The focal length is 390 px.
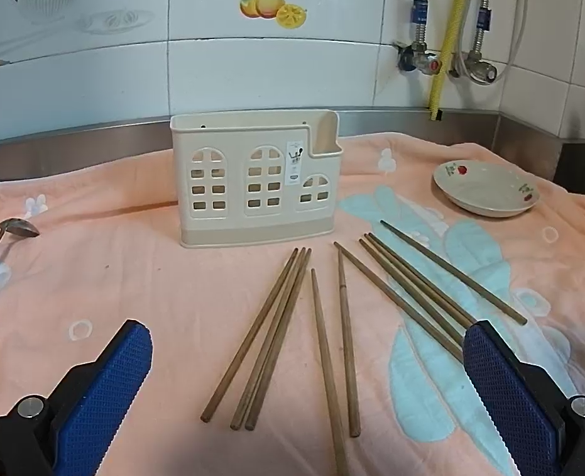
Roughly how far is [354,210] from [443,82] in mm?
320

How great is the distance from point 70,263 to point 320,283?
28.2 cm

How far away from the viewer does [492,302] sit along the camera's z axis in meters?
0.37

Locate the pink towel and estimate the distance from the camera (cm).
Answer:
(115, 275), 38.6 cm

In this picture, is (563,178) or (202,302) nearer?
(202,302)

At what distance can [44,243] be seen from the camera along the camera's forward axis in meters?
0.41

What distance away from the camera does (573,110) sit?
0.56 metres

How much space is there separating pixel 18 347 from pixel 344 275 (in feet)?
1.11

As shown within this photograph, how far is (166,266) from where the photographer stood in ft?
1.33

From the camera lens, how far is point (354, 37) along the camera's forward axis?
0.54 meters

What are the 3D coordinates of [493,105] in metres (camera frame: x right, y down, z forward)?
(0.419, -0.273, 0.695)

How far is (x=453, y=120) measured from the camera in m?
0.65

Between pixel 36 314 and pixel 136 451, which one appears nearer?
pixel 136 451

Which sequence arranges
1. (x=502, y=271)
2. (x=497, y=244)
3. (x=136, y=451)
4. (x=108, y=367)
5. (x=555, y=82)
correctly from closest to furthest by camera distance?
(x=108, y=367) → (x=136, y=451) → (x=502, y=271) → (x=497, y=244) → (x=555, y=82)

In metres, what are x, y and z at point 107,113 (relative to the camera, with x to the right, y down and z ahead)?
(-0.259, -0.169, 0.475)

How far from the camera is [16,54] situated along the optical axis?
37.8 cm

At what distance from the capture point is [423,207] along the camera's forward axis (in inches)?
22.19

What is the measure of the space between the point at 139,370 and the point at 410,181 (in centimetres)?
58.9
